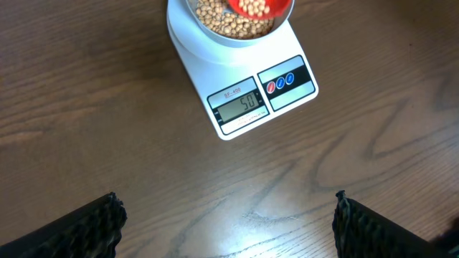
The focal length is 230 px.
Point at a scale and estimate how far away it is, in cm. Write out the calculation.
Position in the image: (254, 81)
Edge pixels: (189, 74), (290, 26)
Size in the image = sqrt((290 - 189)^2 + (74 - 26)^2) = 112 px
Physical size: about 15.0 cm
Distance from the camera = focal length * physical size / size in the image = 230 * 15.0 / 112 = 30.8 cm
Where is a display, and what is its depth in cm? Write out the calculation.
Position in the image: (242, 104)
Edge pixels: (221, 115), (255, 99)
Size in the image = sqrt((255 - 221)^2 + (115 - 99)^2) = 38 px
Physical size: about 5.0 cm
Distance from the camera = focal length * physical size / size in the image = 230 * 5.0 / 38 = 30.3 cm
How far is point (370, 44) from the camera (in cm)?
35.1
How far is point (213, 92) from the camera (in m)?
0.296
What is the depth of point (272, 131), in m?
0.324
